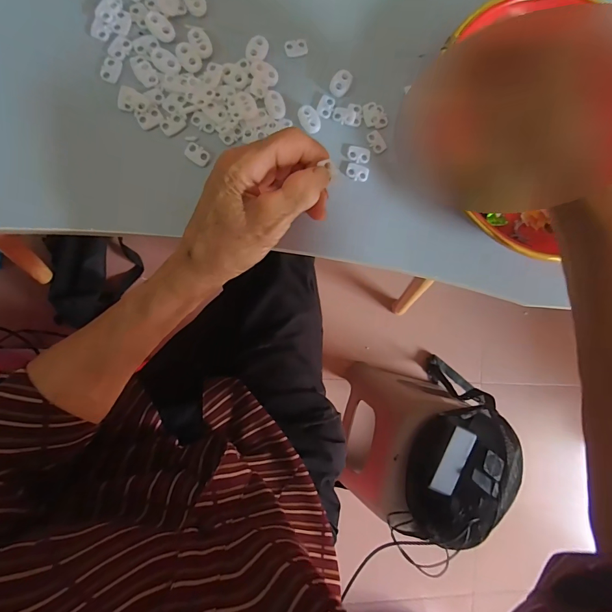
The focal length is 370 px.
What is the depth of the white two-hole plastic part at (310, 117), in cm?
29.5
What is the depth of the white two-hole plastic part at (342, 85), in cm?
30.0
